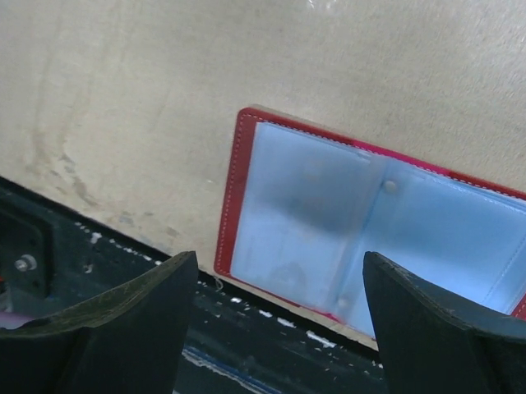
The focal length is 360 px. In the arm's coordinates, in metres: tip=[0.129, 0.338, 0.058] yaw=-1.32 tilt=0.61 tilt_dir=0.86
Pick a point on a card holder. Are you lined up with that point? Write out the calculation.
Card holder: pixel (331, 200)
Spot straight below the gripper: (309, 228)
Gap right in the picture ≈ 0.011 m
Gap up in the picture ≈ 0.017 m
Picture right, in the arm's axes = (cos(yaw), sin(yaw)) = (cos(-1.32), sin(-1.32)) = (0.248, -0.969)
Picture up, in the arm's axes = (-sin(yaw), cos(yaw)) = (0.969, 0.248)
Move = gap right × picture right + gap up × picture up = 0.011 × (0.248, -0.969) + 0.017 × (0.969, 0.248) = (0.019, -0.006) m
Goal = tip + move = (0.129, 0.338) + (0.019, -0.006) = (0.148, 0.332) m
Distance to move = √(0.019² + (-0.006)²) = 0.01992 m
Lined up (within 0.02 m)? 0.01992 < 0.02, so yes
